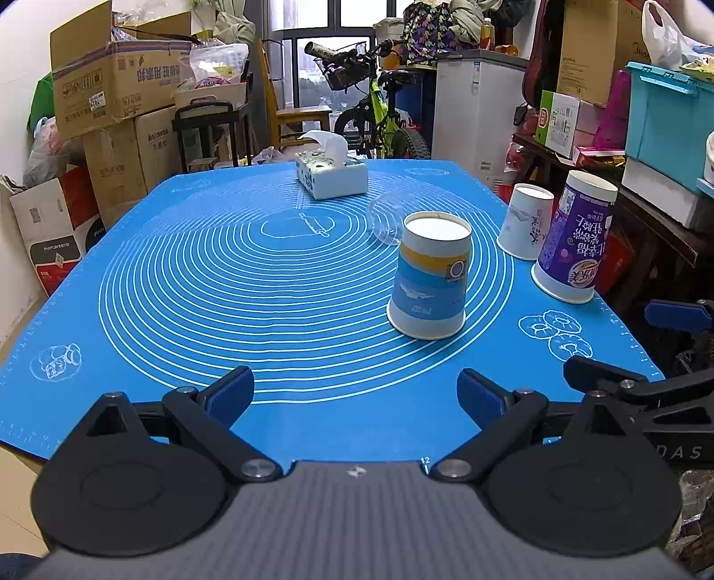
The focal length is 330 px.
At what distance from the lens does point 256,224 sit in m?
0.432

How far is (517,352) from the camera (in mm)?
248

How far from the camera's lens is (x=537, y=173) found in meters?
1.169

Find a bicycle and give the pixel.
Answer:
[375,112]

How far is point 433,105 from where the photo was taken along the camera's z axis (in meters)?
1.831

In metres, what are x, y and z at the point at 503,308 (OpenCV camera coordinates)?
(0.137, 0.015, 0.294)

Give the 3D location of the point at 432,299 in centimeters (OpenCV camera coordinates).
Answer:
(5.5, 0.5, 24.3)

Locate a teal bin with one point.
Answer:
(669, 115)

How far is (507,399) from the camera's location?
0.318ft

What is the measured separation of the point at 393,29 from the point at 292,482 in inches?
111.59

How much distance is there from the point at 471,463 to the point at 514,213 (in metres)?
0.360

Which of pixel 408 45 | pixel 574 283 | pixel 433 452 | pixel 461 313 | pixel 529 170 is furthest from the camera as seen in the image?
pixel 408 45

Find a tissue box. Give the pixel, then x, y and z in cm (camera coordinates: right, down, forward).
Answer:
(331, 176), at (-4.0, -17.4, 48.3)

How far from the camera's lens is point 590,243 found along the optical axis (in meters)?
0.263

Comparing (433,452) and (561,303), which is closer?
(433,452)

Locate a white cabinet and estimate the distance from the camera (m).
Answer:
(475, 107), 1.274 m

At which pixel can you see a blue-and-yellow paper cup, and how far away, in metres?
[429,279], 0.236 metres

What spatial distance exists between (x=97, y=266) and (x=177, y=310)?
0.205 meters

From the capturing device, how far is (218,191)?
55.8cm

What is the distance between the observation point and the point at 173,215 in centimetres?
47.6

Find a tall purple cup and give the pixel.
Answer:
(574, 238)

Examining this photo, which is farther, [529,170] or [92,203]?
[529,170]

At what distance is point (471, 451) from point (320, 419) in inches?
6.10
